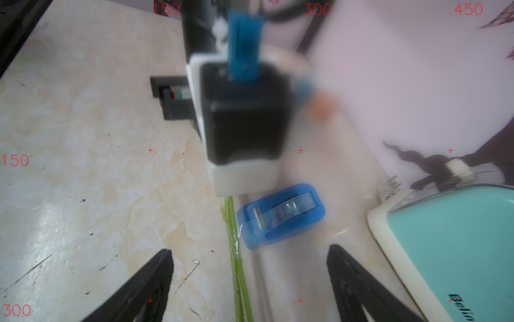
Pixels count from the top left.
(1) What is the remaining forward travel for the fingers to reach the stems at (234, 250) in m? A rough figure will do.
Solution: 0.10
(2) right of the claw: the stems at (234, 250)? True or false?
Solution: false
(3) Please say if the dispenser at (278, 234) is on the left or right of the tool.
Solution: right
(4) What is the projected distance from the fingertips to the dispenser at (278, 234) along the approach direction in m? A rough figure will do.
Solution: 0.11
